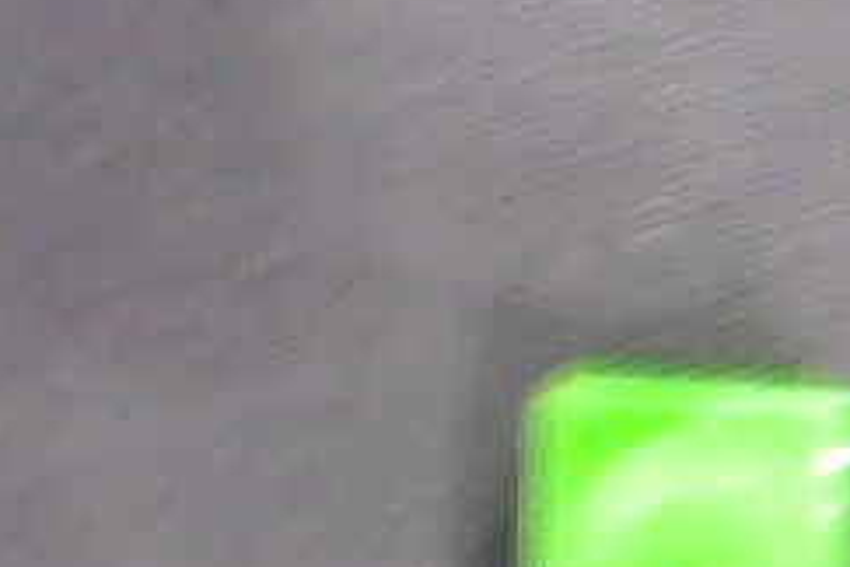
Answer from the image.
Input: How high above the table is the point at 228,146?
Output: 0.0cm
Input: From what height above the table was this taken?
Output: 20.3cm
